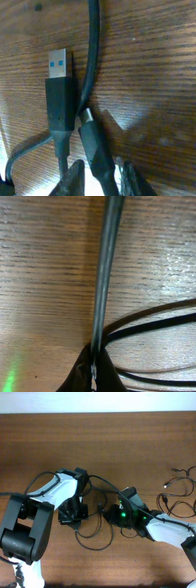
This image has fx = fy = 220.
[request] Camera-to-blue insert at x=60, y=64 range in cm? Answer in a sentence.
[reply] The estimated depth of the blue insert at x=60, y=64 from the camera is 10.5 centimetres.
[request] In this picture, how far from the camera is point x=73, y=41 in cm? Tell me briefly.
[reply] Point x=73, y=41 has a depth from the camera of 10.3 centimetres.
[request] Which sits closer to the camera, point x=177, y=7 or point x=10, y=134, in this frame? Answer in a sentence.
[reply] Of point x=177, y=7 and point x=10, y=134, nearest the camera position is point x=177, y=7.
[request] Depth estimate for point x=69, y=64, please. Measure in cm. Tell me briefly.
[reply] Point x=69, y=64 is at a depth of 10.5 centimetres.
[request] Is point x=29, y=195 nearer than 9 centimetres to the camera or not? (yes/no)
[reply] No
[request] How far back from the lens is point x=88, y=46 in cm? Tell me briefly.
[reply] The depth of point x=88, y=46 is 9.8 centimetres.
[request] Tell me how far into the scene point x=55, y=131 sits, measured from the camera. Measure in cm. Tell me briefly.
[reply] The z-distance from the camera to point x=55, y=131 is 10.9 centimetres.
